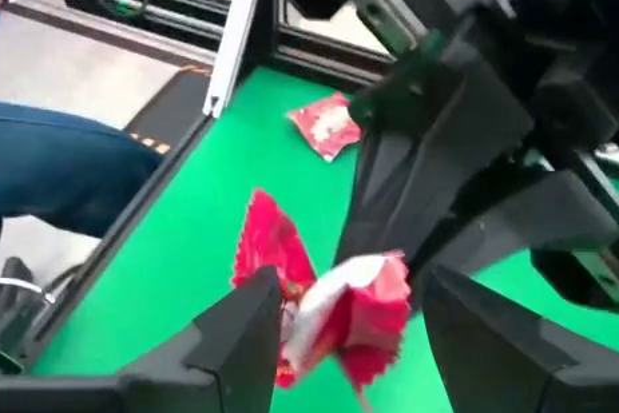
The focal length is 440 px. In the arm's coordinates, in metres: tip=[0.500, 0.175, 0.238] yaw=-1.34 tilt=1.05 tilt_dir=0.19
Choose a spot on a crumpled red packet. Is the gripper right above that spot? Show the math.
Crumpled red packet: pixel (348, 312)
Spot straight below the gripper: (349, 294)
Error right in the image ≈ -0.001 m
Error up in the image ≈ -0.006 m
Image right, in the arm's axes = (cos(yaw), sin(yaw)) = (cos(-1.34), sin(-1.34)) = (0.229, -0.973)
Image up, in the arm's axes = (-sin(yaw), cos(yaw)) = (0.973, 0.229)
Move = error right * image right + error up * image up = -0.001 * (0.229, -0.973) + (-0.006) * (0.973, 0.229) = (-0.006, 0.000) m
Goal = tip + move = (0.500, 0.175) + (-0.006, 0.000) = (0.494, 0.175) m
Length of the move = sqrt((-0.006)^2 + 0.000^2) = 0.006 m
Lined up (within 0.02 m)? 0.006 < 0.02, so yes
